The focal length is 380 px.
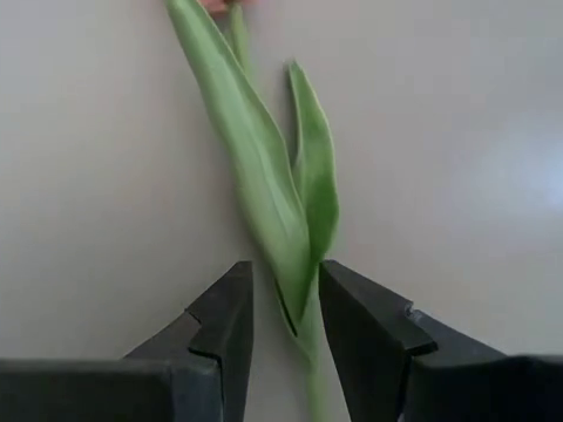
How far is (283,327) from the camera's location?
0.129 m

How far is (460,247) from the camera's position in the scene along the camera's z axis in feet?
0.567

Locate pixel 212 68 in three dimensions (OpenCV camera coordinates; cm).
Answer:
(-1.9, -3.9, 10.2)

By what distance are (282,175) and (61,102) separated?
0.213 ft

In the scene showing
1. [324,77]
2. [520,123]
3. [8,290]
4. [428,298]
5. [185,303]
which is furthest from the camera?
[520,123]

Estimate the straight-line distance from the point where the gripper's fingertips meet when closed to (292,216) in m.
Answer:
0.019

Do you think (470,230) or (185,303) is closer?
(185,303)

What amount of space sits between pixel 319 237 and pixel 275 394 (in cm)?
5.6

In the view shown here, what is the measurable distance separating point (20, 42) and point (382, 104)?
0.125m

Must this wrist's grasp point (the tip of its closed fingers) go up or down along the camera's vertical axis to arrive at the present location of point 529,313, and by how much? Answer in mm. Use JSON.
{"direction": "down", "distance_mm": 30}

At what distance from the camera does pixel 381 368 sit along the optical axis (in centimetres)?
6.7

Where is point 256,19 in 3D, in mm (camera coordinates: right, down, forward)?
(-9, -65, 129)

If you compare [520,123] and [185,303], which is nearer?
[185,303]

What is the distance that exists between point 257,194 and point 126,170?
0.128 ft

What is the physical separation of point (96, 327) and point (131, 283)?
0.015 metres

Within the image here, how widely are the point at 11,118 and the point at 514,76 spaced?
21.3 centimetres

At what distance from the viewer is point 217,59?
10.2cm

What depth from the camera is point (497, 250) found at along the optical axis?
184mm

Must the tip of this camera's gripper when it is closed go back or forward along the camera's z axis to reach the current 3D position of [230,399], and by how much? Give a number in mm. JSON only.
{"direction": "back", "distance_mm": 41}

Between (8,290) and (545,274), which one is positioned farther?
(545,274)

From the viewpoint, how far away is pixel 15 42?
9.4 cm

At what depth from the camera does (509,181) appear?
19.0cm

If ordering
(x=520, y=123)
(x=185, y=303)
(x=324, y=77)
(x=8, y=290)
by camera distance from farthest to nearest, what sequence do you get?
(x=520, y=123) > (x=324, y=77) > (x=185, y=303) > (x=8, y=290)

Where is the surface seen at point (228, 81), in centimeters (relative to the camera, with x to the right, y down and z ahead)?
(-1.5, -3.6, 10.4)

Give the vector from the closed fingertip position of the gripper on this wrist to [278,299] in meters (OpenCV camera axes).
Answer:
(-0.002, 0.009, 0.015)

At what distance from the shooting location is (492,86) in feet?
0.610

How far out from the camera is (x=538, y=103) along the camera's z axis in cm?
20.2
